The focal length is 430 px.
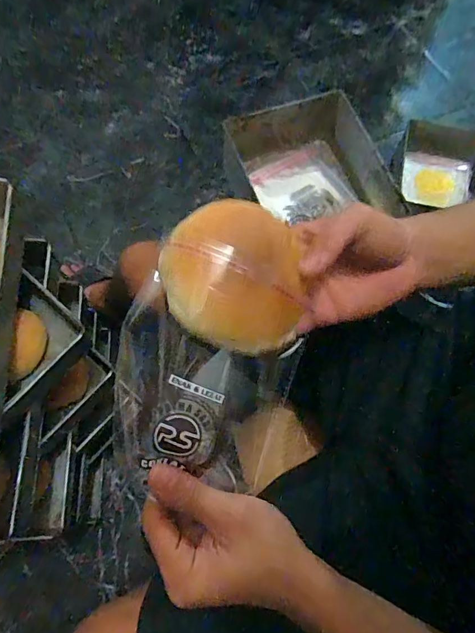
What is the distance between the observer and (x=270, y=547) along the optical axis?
0.860ft

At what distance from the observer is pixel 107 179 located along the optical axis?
116.7cm

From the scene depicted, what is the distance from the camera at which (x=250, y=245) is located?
27.6 cm

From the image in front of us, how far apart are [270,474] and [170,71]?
1.136 metres

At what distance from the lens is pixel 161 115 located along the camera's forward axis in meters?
1.235

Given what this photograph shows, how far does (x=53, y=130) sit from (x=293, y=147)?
0.754 metres

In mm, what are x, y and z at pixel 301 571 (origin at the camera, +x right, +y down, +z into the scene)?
(40, 163, 263)

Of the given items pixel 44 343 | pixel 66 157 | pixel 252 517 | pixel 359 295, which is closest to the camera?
pixel 252 517

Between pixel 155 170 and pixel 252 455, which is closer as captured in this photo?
pixel 252 455

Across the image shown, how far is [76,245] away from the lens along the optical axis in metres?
1.062

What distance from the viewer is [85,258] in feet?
3.473

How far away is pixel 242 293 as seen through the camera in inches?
10.60

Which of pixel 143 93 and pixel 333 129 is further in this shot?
pixel 143 93

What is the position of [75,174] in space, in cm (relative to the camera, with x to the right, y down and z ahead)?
(-45.1, -38.6, 117.6)

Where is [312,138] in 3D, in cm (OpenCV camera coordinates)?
(12.5, -30.2, 76.5)

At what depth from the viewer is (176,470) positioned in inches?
10.29

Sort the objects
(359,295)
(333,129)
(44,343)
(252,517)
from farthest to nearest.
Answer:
(333,129) > (44,343) > (359,295) > (252,517)

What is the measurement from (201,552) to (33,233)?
0.955 meters

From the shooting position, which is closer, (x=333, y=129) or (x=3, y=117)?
(x=333, y=129)

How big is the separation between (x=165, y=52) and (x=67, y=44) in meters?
0.308

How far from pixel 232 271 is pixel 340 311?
0.121 metres

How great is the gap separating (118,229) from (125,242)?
0.130 feet

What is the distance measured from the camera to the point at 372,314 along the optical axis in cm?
34.9
